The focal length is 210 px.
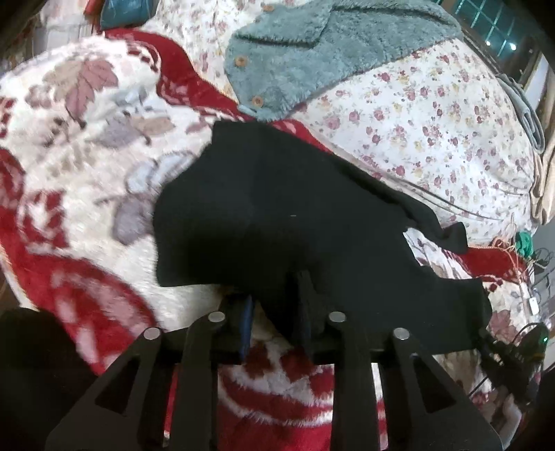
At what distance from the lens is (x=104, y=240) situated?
127mm

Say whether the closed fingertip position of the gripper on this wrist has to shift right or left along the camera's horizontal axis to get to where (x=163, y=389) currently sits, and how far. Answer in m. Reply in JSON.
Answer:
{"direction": "left", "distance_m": 0.039}

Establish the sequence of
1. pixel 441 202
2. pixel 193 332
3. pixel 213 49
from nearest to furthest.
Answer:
1. pixel 193 332
2. pixel 213 49
3. pixel 441 202

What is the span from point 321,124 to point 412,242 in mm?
298

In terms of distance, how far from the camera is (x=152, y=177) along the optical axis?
7.10 inches

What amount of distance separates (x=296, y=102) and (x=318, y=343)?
1.409 ft

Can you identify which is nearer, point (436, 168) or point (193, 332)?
point (193, 332)

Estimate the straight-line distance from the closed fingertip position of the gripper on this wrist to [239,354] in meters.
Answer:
0.066

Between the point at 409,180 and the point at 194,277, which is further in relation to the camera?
the point at 409,180

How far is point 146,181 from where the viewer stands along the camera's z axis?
0.176 m

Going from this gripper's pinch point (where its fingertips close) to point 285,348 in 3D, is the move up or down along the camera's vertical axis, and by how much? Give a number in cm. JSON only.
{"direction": "down", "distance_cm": 5.2}

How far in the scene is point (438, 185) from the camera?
0.404 meters

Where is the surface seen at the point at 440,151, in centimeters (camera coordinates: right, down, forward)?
(41.3, -18.9, 38.8)

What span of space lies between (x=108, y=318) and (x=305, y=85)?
459mm

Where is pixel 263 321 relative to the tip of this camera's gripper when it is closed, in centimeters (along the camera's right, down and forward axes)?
(-0.8, 3.2, 1.2)

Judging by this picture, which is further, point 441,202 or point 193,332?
point 441,202

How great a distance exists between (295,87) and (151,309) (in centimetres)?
43.1

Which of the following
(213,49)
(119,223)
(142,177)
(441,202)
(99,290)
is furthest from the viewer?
(441,202)

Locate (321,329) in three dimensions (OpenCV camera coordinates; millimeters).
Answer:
(18, 40, 75)

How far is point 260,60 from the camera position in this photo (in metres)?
0.358

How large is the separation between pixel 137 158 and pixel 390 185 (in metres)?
0.488

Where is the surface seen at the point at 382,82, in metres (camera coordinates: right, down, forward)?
(0.249, -0.334, 0.362)

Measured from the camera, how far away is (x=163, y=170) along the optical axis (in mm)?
190

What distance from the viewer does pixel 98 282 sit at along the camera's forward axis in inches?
4.19

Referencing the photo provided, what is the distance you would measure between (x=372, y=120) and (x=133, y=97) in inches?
18.91

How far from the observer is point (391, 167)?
0.414m

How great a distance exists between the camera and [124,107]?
256mm
